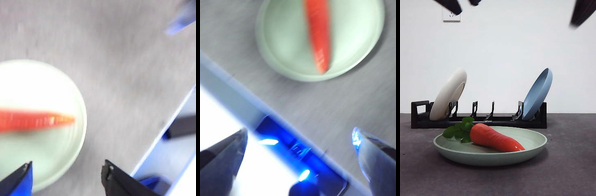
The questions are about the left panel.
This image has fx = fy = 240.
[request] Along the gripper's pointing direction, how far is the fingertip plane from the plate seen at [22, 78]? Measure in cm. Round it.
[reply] 27
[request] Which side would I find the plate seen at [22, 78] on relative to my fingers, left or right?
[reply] left
